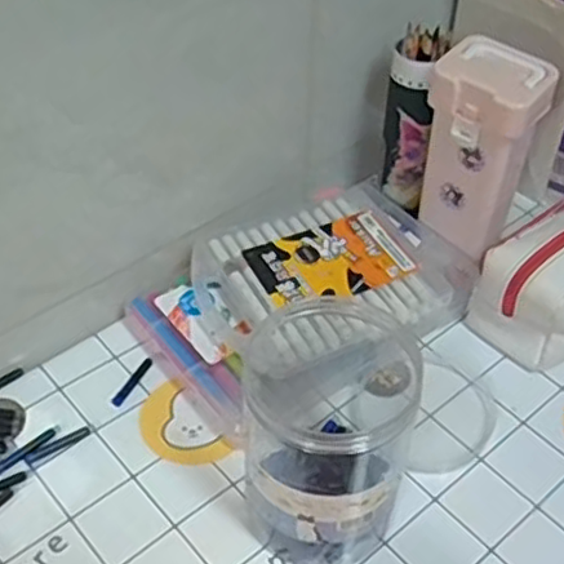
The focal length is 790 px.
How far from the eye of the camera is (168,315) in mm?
621

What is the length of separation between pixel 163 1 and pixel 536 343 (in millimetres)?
370

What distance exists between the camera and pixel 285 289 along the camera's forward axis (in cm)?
60.0

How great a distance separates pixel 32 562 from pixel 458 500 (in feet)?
0.933

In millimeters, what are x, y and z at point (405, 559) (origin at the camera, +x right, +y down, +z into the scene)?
(81, 180, 504)

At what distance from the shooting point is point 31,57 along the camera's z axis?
469 mm

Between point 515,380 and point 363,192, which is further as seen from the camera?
point 363,192

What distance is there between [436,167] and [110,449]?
0.349 m

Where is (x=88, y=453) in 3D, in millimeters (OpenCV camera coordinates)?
(-137, 121, 556)

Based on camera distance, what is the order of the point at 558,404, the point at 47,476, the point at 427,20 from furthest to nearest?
the point at 427,20 > the point at 558,404 > the point at 47,476

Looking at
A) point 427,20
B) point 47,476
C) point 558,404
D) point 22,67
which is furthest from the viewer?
point 427,20

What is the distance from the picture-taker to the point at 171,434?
1.866ft

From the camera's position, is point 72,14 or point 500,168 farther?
point 500,168

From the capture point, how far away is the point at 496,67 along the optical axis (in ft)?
1.947

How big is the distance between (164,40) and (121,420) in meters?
0.269

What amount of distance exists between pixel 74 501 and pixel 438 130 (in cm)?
39.4

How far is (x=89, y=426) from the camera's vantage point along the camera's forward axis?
0.571 meters

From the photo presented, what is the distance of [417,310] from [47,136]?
0.294 meters

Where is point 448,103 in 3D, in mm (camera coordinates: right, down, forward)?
(128, -137, 610)

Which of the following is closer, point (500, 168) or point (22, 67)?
point (22, 67)

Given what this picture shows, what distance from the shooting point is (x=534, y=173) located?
75.2 centimetres

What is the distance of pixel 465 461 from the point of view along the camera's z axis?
22.13 inches

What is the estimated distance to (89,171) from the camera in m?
0.558
